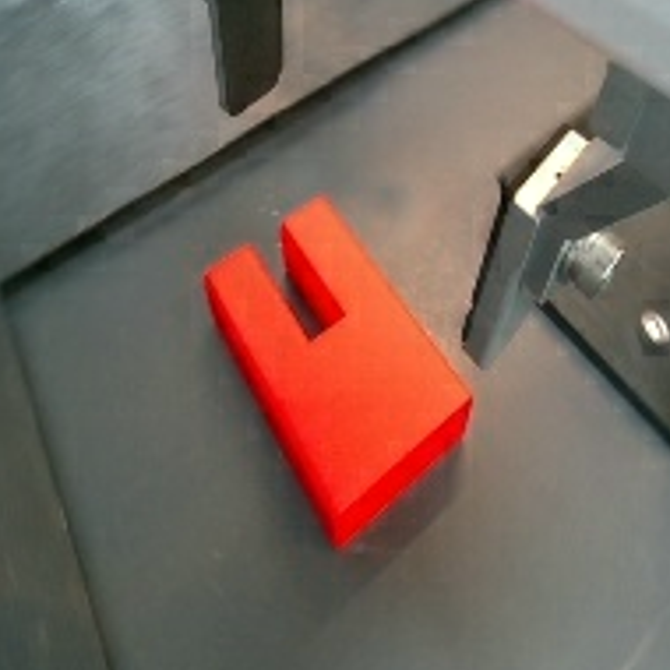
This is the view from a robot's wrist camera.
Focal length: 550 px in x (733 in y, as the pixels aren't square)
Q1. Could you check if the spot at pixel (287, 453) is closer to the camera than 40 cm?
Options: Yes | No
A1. Yes

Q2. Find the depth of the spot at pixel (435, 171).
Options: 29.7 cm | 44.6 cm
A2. 29.7 cm

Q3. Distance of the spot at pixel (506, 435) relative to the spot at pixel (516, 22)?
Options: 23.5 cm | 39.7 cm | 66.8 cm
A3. 23.5 cm

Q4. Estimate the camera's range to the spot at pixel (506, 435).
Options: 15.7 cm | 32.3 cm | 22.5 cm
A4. 22.5 cm

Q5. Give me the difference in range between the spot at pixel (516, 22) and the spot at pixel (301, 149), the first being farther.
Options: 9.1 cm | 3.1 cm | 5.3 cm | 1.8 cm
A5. 5.3 cm

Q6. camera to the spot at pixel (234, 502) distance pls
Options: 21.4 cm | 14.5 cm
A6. 21.4 cm

